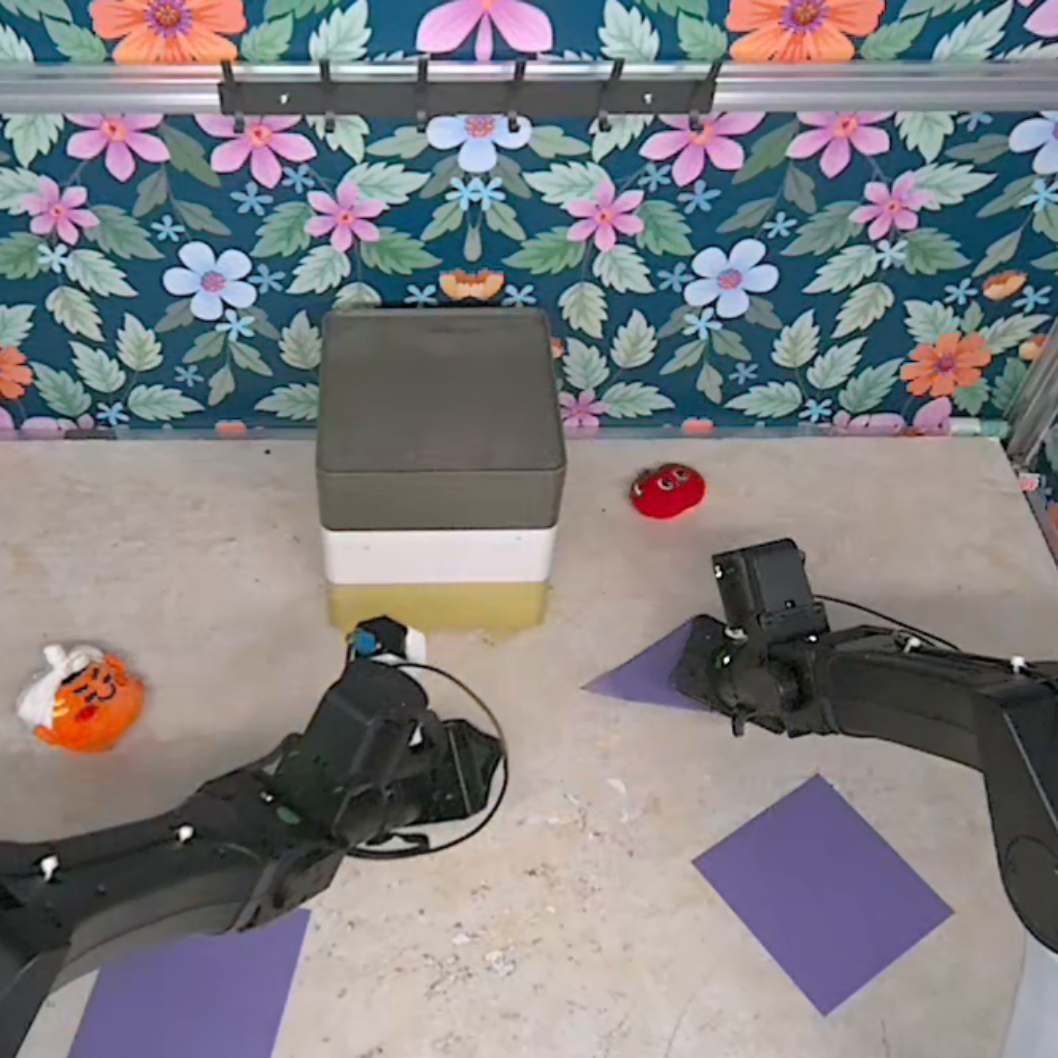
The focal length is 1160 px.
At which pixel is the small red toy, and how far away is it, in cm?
(664, 493), 113.8 cm
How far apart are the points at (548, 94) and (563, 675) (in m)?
0.502
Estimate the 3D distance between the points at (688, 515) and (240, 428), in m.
0.481
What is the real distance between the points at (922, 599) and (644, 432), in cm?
33.2
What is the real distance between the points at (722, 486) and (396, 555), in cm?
38.7
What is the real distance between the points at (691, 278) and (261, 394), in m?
0.451
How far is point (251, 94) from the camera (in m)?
0.939
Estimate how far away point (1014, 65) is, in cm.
95.5
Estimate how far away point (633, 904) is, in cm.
91.0
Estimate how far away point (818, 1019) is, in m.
0.854
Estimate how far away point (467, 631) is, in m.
1.070
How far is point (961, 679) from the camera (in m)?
0.624
